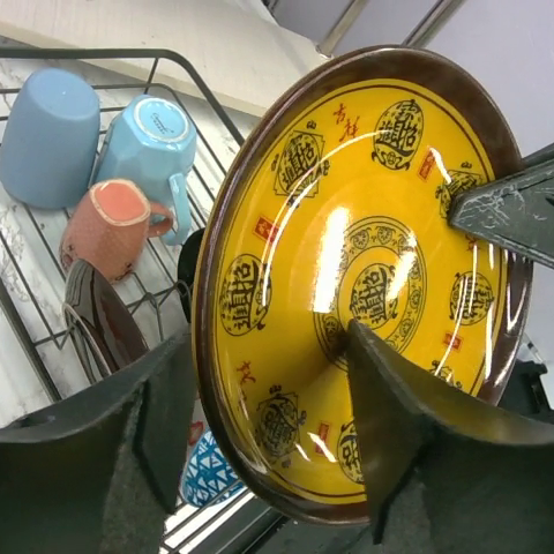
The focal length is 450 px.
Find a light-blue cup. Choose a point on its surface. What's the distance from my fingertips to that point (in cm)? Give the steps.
Where the fingertips would meet: at (271, 335), depth ~ 14.9 cm
Light-blue cup: at (51, 135), depth ~ 34.5 cm
Forward = object depth - fingertip depth = 34.5 - 14.9 = 19.6 cm
Right of the fingertips ~ -17.1 cm
Down from the fingertips ~ -12.9 cm
Distance = sqrt(forward**2 + right**2 + down**2) = sqrt(19.6**2 + (-17.1)**2 + (-12.9)**2) = 29.0 cm
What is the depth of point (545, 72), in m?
0.598
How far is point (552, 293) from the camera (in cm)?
71.0
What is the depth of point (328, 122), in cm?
13.1
